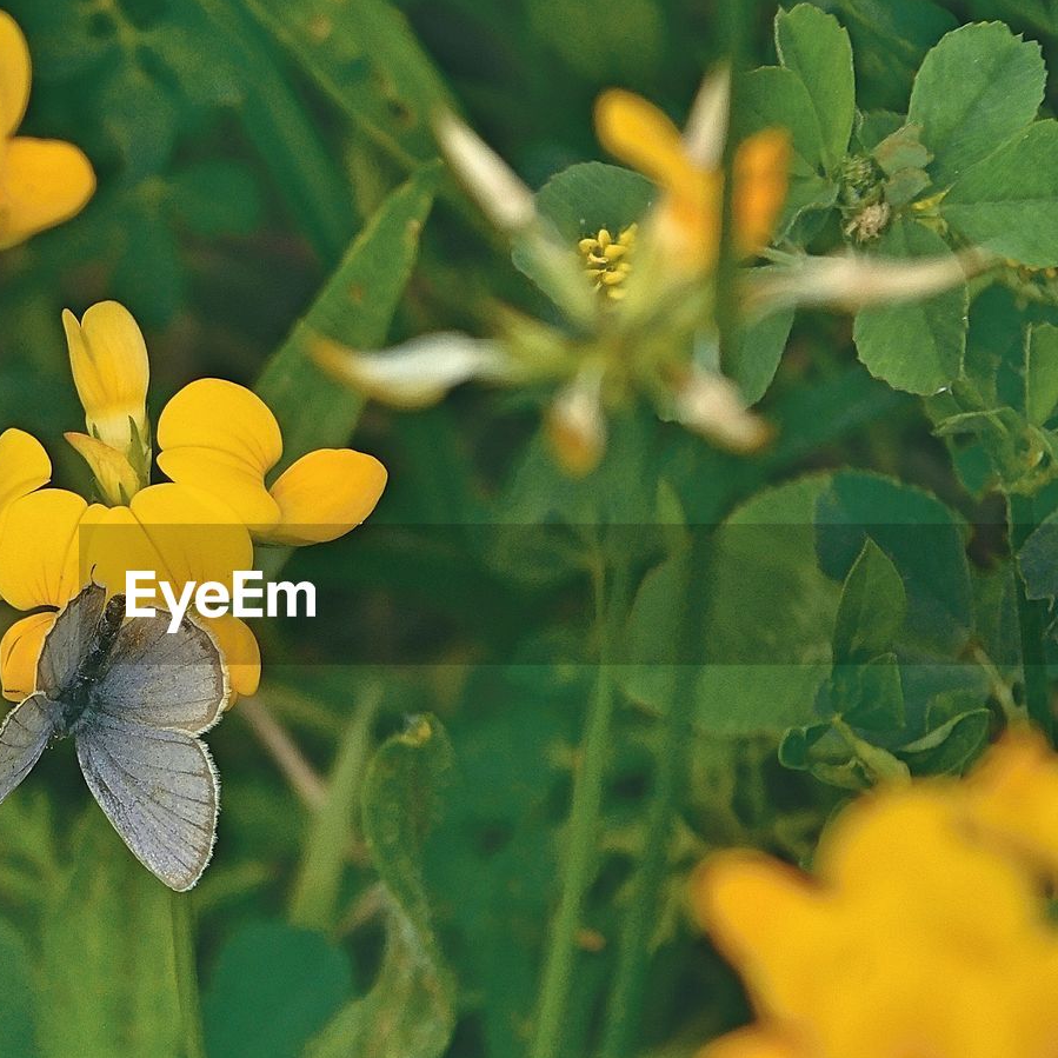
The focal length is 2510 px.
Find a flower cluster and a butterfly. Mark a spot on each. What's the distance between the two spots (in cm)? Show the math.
Flower cluster: pixel (131, 506), depth ≈ 14.2 cm
Butterfly: pixel (125, 729), depth ≈ 14.1 cm
Gap in the image plane ≈ 1.3 cm
Depth gap = 14.2 - 14.1 = 0.1 cm
Distance = √(gap in the image plane² + depth gap²) = √(1.3² + 0.1²) = 1.3 cm
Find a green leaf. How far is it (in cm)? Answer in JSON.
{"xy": [406, 970], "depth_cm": 16.3}
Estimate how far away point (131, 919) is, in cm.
16.8
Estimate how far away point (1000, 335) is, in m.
0.153
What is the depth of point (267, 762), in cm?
18.5
